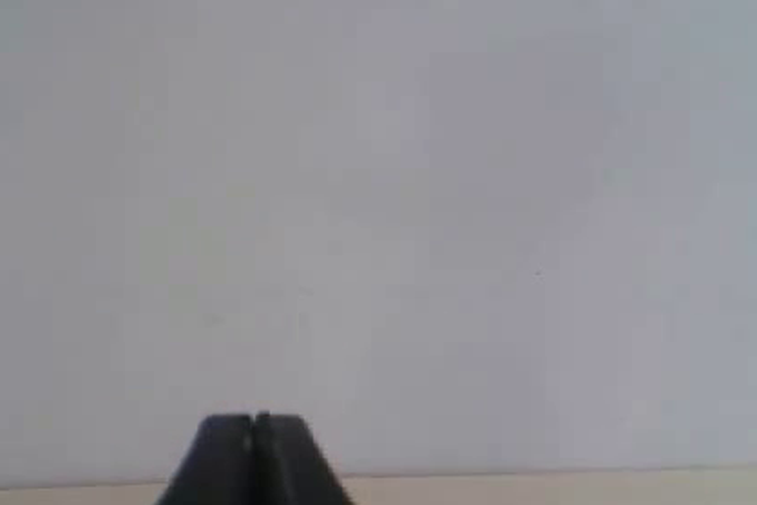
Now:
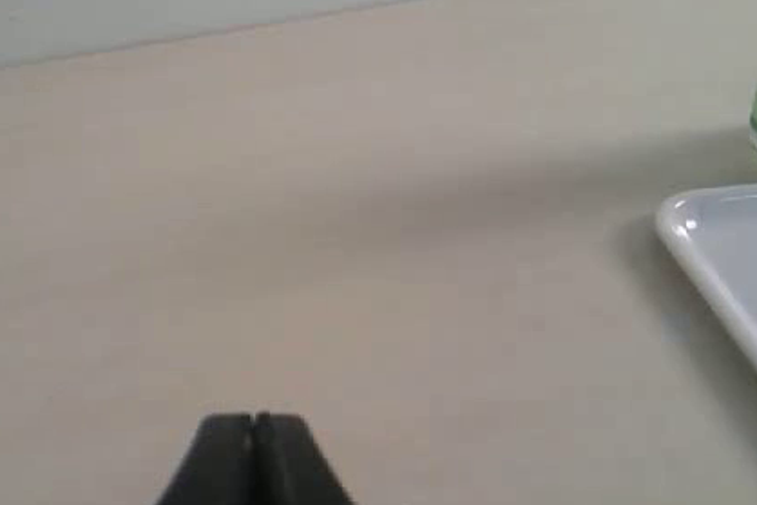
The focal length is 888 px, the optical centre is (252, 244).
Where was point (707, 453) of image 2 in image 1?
out of view
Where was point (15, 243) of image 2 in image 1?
out of view
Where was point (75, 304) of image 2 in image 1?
out of view
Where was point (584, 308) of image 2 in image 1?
out of view
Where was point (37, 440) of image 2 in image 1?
out of view
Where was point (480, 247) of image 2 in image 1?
out of view
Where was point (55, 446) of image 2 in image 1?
out of view
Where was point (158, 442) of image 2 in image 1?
out of view
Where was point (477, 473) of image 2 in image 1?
out of view
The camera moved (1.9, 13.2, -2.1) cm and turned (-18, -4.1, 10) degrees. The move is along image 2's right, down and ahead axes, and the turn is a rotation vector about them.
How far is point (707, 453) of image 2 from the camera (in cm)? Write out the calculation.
Match in image 1: out of view, so can't triangulate
Estimated depth ~ 32.8 cm
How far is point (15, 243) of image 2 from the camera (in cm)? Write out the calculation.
Match in image 1: out of view, so can't triangulate
Estimated depth ~ 47.6 cm
